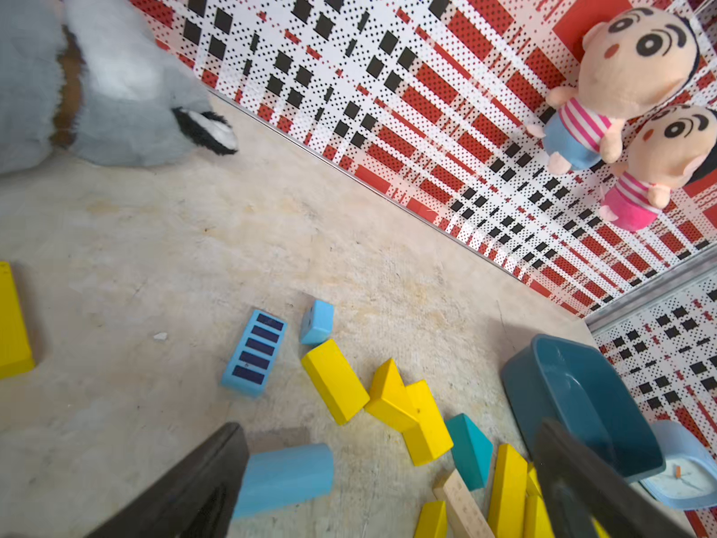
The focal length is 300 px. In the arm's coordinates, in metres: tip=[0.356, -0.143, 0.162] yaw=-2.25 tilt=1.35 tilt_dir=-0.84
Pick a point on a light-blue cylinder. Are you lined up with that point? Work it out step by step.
Light-blue cylinder: at (283, 477)
Spot straight below the gripper: (255, 516)
Error right in the picture ≈ 0.010 m
Error up in the picture ≈ 0.017 m
Picture right, in the arm's axes = (cos(yaw), sin(yaw)) = (cos(-2.25), sin(-2.25)) = (-0.628, -0.778)
Picture up, in the arm's axes = (-sin(yaw), cos(yaw)) = (0.778, -0.628)
Move = error right * picture right + error up * picture up = 0.010 * (-0.628, -0.778) + 0.017 * (0.778, -0.628) = (0.007, -0.018) m
Target = tip + move = (0.356, -0.143) + (0.007, -0.018) = (0.363, -0.161) m
Length of the move = sqrt(0.007^2 + (-0.018)^2) = 0.019 m
Lined up (within 0.02 m)? 0.019 < 0.02, so yes
